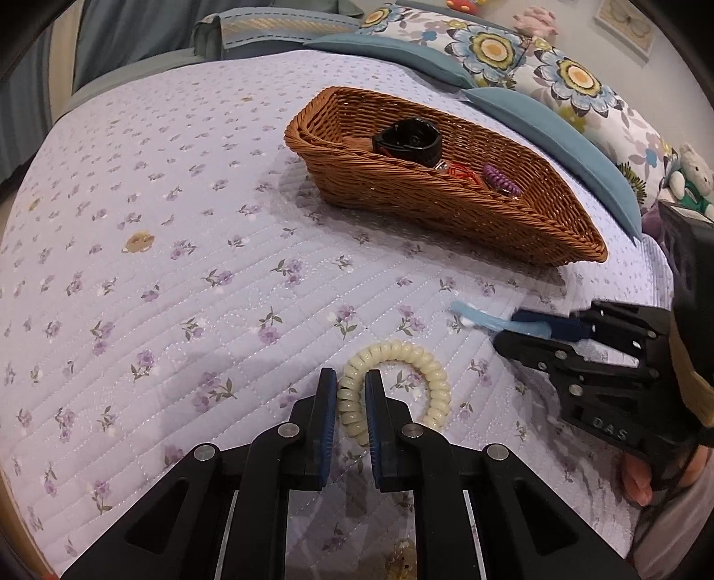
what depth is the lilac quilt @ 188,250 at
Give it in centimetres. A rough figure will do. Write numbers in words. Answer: Fourteen centimetres.
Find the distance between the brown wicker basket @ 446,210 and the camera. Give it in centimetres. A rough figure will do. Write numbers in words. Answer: Eighteen centimetres.
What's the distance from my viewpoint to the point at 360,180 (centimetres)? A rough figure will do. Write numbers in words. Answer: Sixteen centimetres.
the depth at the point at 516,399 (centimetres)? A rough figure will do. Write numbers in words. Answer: Thirteen centimetres.
